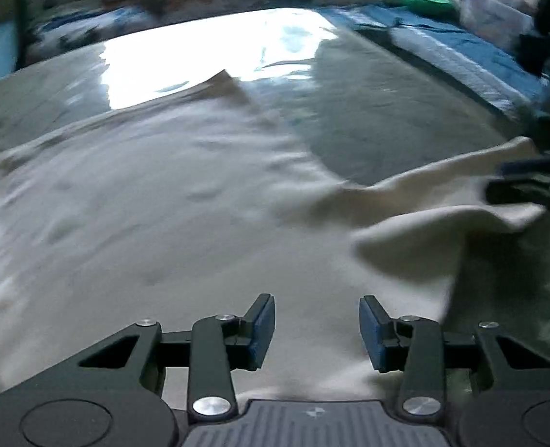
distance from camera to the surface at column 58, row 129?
Looks like 308 millimeters.

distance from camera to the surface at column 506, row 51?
Looks like 1377 millimeters.

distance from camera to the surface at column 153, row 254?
Looks like 214 millimeters.

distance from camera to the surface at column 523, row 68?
Looks like 1279 millimeters.

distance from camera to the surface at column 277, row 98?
Looks like 349 millimeters.

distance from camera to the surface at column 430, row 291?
Looks like 202 millimeters.

